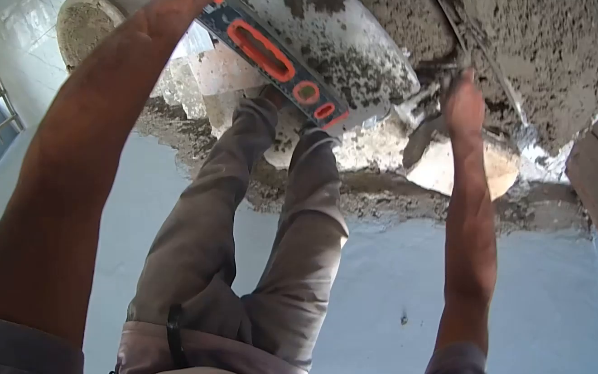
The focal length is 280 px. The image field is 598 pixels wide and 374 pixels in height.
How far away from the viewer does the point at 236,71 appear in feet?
2.148

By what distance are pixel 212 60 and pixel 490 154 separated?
73.3 centimetres

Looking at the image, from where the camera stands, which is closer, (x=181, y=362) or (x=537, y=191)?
(x=181, y=362)

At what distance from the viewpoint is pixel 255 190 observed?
1020mm

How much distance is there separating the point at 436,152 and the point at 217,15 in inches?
21.33

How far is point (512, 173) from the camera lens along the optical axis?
0.610 m

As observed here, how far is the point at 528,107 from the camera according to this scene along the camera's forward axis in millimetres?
355

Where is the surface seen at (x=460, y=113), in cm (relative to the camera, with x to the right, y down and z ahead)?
(24.2, -10.4, 35.5)

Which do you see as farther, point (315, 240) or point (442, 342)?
point (315, 240)

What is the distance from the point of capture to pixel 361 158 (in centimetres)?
96.2

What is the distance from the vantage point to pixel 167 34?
7.16 inches

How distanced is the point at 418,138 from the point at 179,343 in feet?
2.235

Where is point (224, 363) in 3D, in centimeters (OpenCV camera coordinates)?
(-11.7, 29.3, 38.0)

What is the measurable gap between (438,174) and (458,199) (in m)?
0.331

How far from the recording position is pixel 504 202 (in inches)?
30.65

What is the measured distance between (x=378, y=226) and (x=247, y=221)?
0.424m

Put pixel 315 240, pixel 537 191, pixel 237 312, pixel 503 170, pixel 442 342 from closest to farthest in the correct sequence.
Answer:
pixel 442 342, pixel 237 312, pixel 315 240, pixel 503 170, pixel 537 191

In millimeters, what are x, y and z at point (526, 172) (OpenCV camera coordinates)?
(838, -35, 769)

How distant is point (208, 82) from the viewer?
67.8cm

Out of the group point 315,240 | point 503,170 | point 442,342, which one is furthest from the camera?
point 503,170

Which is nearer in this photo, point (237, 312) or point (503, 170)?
point (237, 312)

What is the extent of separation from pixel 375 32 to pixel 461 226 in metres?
0.301

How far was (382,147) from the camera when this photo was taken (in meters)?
0.908
